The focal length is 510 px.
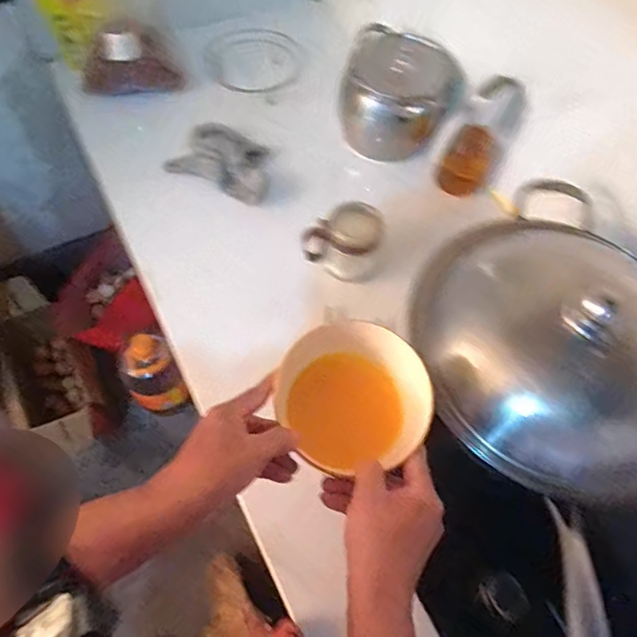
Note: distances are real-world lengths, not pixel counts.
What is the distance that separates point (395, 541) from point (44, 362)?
1149 mm

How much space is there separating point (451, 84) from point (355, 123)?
166 millimetres

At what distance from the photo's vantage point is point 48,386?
125.3 cm

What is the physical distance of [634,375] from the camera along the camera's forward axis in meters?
0.53

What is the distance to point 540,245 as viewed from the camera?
2.002 ft

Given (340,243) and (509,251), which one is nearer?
(509,251)

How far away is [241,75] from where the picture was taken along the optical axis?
968 millimetres

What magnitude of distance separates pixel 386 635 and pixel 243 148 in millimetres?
736

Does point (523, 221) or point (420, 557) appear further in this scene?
point (523, 221)

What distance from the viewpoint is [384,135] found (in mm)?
870

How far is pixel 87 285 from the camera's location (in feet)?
4.25

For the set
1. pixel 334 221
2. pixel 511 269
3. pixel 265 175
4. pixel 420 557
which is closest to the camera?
pixel 420 557

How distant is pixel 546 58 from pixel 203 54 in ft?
1.91

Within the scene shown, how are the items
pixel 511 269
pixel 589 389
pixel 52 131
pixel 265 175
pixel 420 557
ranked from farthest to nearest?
pixel 52 131 > pixel 265 175 > pixel 511 269 > pixel 589 389 > pixel 420 557

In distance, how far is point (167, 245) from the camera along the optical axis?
78.5cm

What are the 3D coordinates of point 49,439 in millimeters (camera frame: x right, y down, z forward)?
(-588, 264, 1119)

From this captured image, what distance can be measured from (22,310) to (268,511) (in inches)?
29.11

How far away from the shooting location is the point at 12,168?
1.08 metres

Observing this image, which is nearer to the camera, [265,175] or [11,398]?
[265,175]

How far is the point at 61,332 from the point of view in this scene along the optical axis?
4.162ft

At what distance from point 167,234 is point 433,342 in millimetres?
455

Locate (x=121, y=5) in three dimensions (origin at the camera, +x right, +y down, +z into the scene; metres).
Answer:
(-0.341, -0.543, 0.888)

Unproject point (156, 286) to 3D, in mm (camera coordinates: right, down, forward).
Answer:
(-239, -48, 753)
